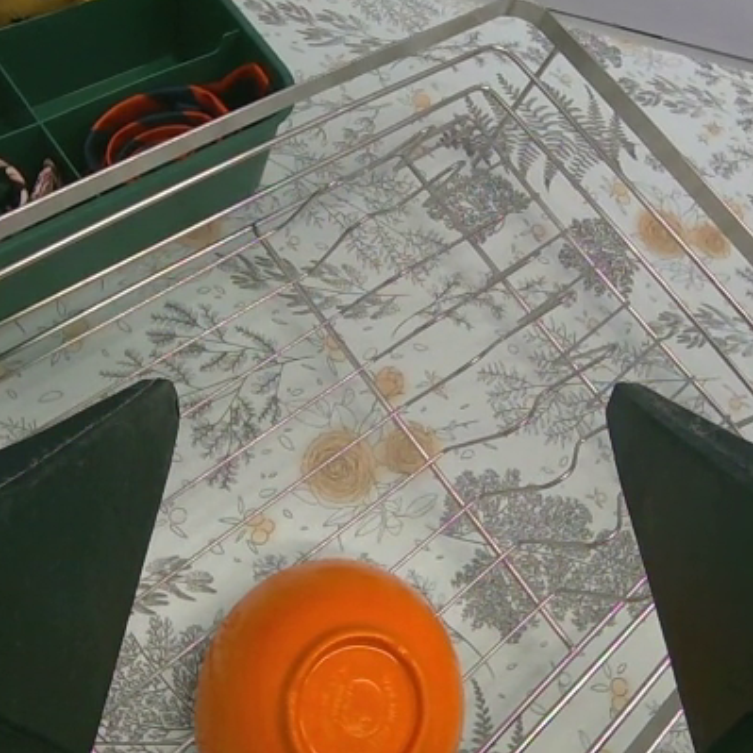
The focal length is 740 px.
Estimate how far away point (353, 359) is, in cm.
42.0
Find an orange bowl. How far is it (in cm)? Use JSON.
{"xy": [331, 661], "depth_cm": 28.1}
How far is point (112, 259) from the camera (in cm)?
39.6
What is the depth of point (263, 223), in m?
0.442
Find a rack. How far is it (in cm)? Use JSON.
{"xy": [474, 246], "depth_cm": 46.6}
